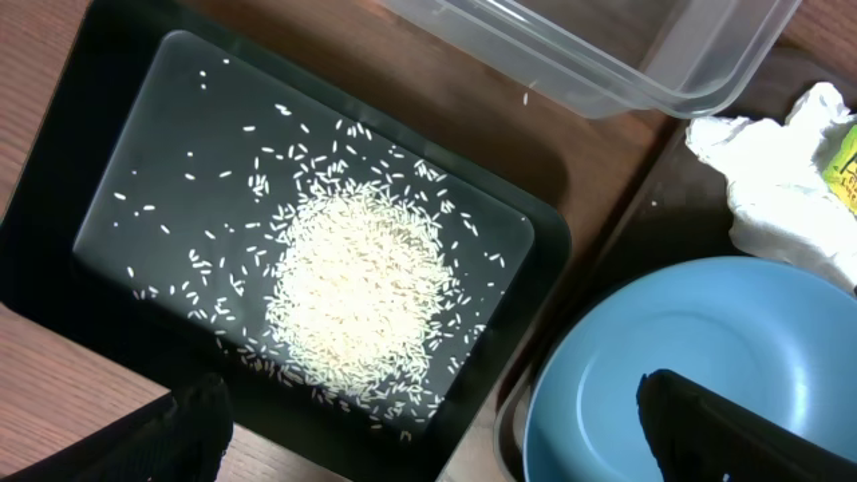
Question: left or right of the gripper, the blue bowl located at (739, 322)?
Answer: It's right for the blue bowl located at (739, 322).

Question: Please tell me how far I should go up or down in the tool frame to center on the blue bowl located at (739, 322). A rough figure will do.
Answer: It's 8 centimeters down.

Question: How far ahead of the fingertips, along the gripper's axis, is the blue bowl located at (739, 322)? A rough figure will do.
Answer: Around 14 centimeters forward.

